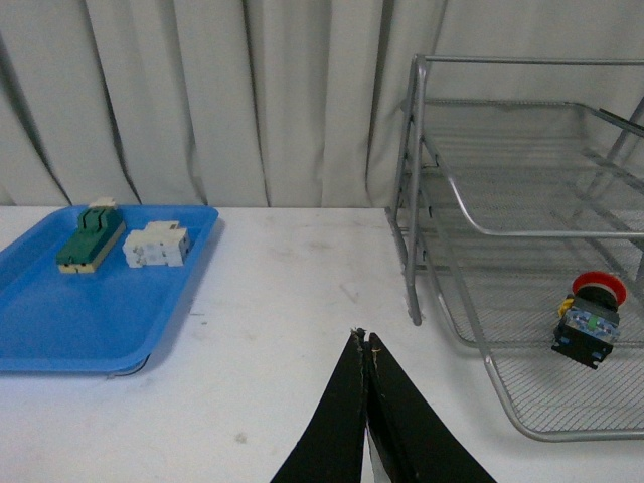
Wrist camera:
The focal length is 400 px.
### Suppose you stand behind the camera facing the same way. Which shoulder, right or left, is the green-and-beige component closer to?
left

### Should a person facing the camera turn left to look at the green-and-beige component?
no

